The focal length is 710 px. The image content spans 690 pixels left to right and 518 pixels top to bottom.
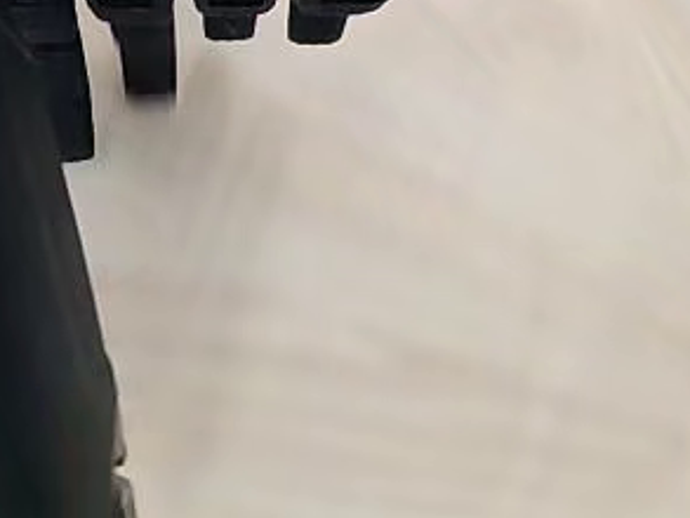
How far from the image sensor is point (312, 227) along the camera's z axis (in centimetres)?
22.9

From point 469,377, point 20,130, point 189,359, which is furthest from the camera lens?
point 469,377

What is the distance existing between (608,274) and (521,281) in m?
0.048

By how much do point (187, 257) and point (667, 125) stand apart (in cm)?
21.5

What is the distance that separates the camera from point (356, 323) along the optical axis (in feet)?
0.825

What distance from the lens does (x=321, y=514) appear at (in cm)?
26.2

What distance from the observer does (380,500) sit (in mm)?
277

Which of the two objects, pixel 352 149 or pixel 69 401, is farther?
pixel 352 149

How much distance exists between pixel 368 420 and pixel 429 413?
0.092ft

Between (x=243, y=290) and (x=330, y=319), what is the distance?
1.45 inches

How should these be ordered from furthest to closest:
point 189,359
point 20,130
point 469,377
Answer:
1. point 469,377
2. point 189,359
3. point 20,130

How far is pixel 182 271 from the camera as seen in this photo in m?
0.207

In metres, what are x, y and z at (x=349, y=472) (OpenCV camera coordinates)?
(0.000, 0.075, 0.264)

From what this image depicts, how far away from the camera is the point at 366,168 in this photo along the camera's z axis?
0.235 m

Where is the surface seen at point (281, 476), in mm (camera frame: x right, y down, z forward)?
(-22, 73, 246)

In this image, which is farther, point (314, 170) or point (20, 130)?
point (314, 170)

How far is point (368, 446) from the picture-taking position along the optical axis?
0.875 ft

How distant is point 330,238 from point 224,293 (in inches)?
1.59

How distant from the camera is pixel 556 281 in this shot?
0.304 metres

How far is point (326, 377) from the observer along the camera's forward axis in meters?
0.249

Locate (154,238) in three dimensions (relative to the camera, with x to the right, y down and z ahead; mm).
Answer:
(-55, -5, 200)

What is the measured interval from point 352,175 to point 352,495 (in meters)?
0.116

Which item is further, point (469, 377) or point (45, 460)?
point (469, 377)
